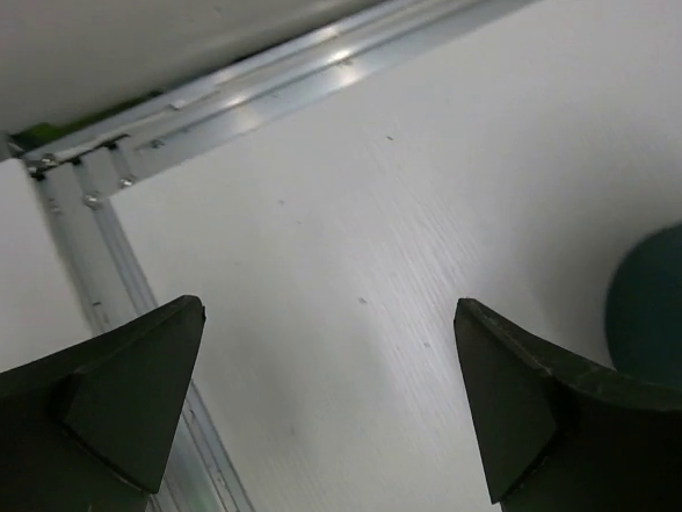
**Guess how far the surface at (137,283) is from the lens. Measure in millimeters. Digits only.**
337

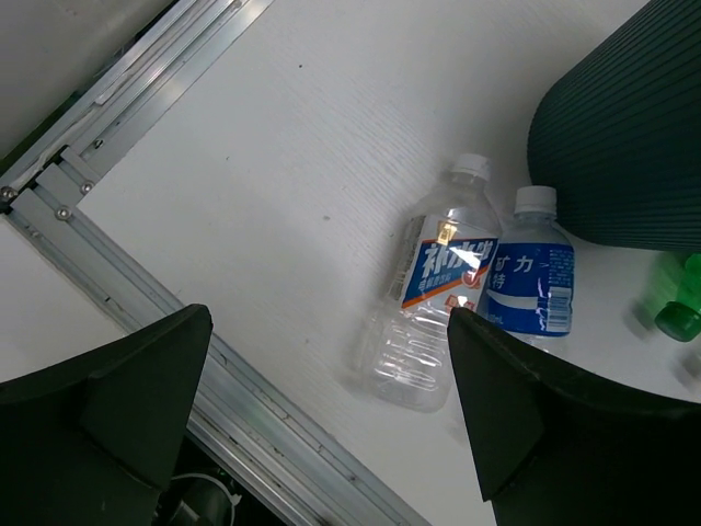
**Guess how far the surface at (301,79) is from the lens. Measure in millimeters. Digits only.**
359

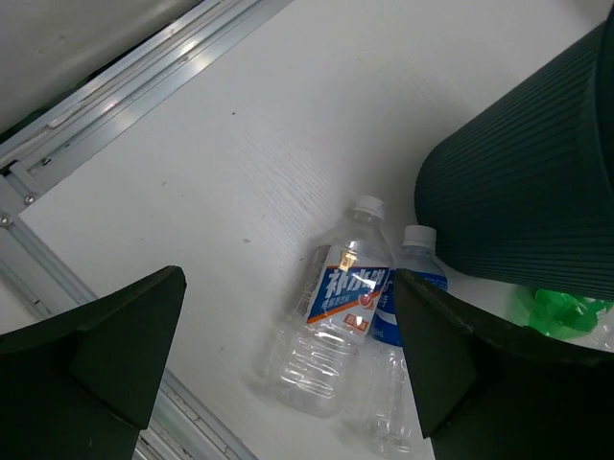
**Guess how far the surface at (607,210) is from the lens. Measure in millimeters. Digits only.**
187

